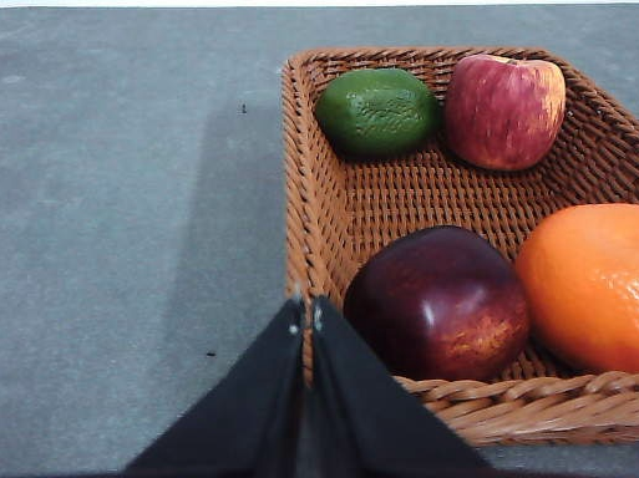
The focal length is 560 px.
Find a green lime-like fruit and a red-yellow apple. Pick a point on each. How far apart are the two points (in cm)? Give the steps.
Green lime-like fruit: pixel (373, 111), depth ≈ 35.0 cm
Red-yellow apple: pixel (505, 103), depth ≈ 33.0 cm
Gap in the image plane ≈ 7.4 cm
Depth gap = 35.0 - 33.0 = 2.0 cm
Total distance = √(gap in the image plane² + depth gap²) = √(7.4² + 2.0²) = 7.7 cm
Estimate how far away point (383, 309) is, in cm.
20.5
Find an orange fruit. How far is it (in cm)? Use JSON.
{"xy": [604, 269], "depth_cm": 21.1}
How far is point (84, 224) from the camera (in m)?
0.339
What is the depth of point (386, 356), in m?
0.203
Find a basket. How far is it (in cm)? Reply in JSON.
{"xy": [348, 207], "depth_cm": 33.5}
